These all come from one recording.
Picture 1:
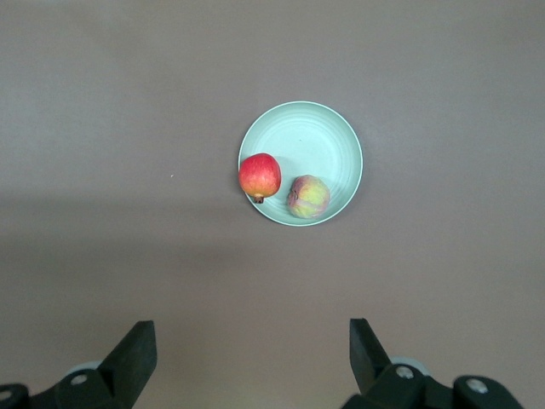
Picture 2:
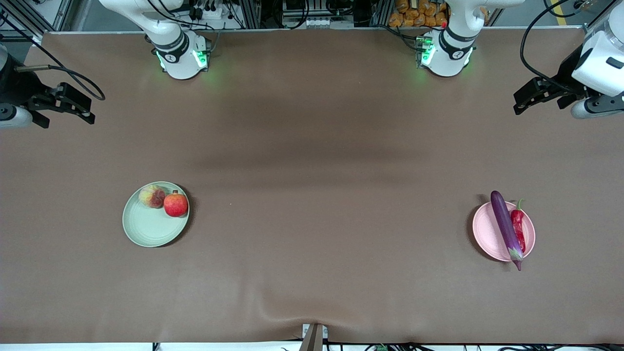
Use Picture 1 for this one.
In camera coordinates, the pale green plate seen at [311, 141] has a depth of 61.1 cm.
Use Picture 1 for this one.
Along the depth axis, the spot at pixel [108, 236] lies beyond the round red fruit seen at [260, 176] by 9.2 cm.
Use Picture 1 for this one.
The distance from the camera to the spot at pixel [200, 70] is 60.1 cm.
